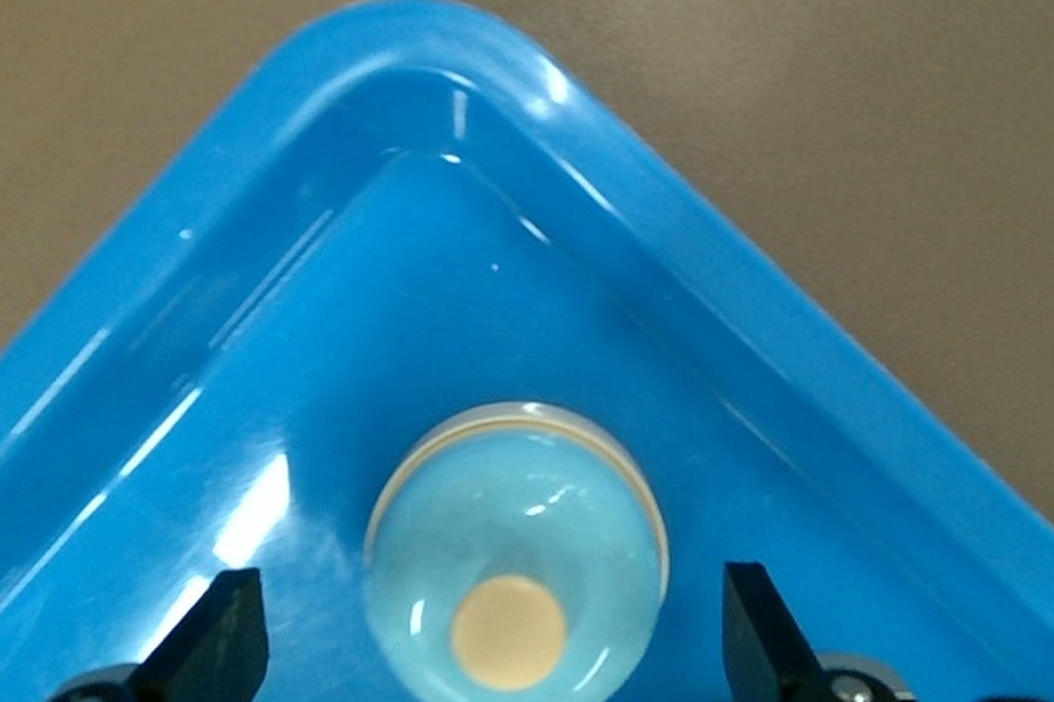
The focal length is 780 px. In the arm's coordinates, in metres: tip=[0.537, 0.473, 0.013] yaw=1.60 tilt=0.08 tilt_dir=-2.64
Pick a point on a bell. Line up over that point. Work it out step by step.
Bell: at (515, 584)
Going straight down, the gripper lands at: (494, 580)
Error right in the picture ≈ 0.006 m
Error up in the picture ≈ 0.008 m
Picture right, in the arm's axes = (cos(yaw), sin(yaw)) = (cos(1.60), sin(1.60)) = (-0.029, 1.000)
Picture up, in the arm's axes = (-sin(yaw), cos(yaw)) = (-1.000, -0.029)
Move = error right * picture right + error up * picture up = 0.006 * (-0.029, 1.000) + 0.008 * (-1.000, -0.029) = (-0.008, 0.006) m
New position = tip + move = (0.537, 0.473) + (-0.008, 0.006) = (0.529, 0.479) m
Length of the move = sqrt((-0.008)^2 + 0.006^2) = 0.010 m
Already lined up (within 0.02 m)? 0.010 < 0.02, so yes
